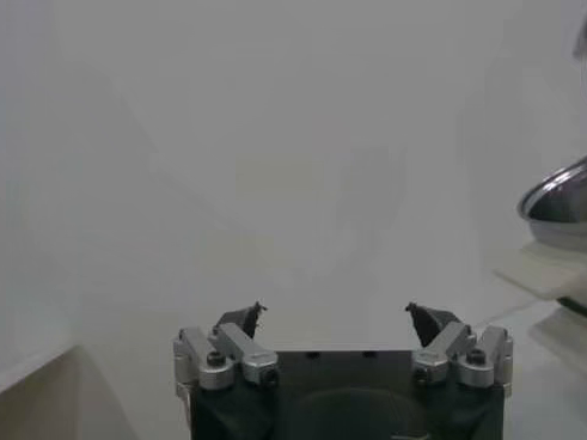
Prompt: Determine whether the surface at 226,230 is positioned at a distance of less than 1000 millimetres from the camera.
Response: yes

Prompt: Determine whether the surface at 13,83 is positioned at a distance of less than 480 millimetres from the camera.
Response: no

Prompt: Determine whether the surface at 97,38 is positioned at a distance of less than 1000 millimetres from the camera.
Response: yes

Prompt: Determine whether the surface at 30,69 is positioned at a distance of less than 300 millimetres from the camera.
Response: no

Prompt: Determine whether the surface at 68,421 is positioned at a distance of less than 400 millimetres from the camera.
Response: no

